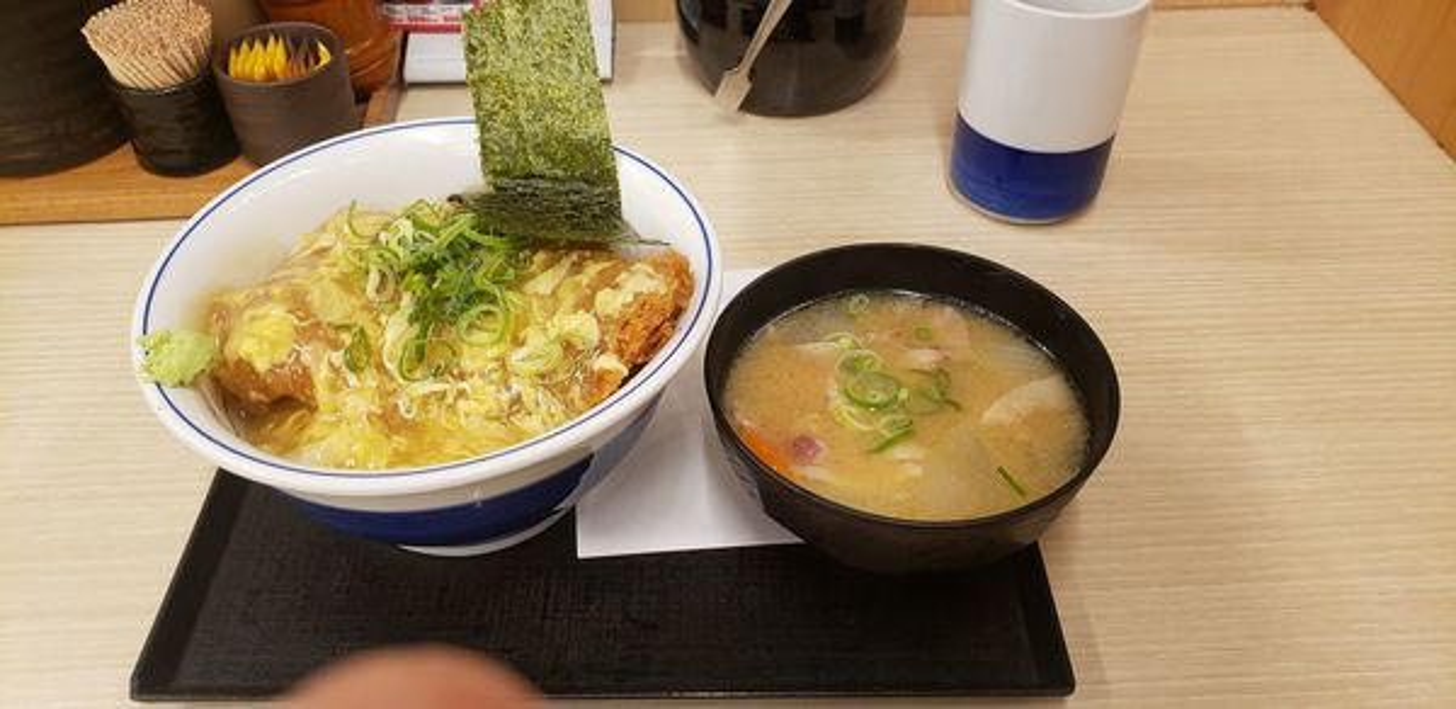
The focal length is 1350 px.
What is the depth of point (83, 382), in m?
0.537
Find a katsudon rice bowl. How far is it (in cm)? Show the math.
Location: (462, 455)
Endpoints: (132, 329), (690, 353)
Span in pixels = sqrt((690 - 132)**2 + (353 - 329)**2) = 559 px
Real span ~ 18.2 cm
Distance from the camera = focal length * real span / span in pixels = 1350 * 18.2 / 559 = 44.0 cm
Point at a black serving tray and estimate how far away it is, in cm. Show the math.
Location: (583, 617)
Endpoints: (168, 596), (1064, 647)
Span in pixels = sqrt((1064 - 168)**2 + (647 - 596)**2) = 897 px
Real span ~ 29.2 cm
Distance from the camera = focal length * real span / span in pixels = 1350 * 29.2 / 897 = 43.9 cm
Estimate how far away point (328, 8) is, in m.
0.639
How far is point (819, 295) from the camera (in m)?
0.506
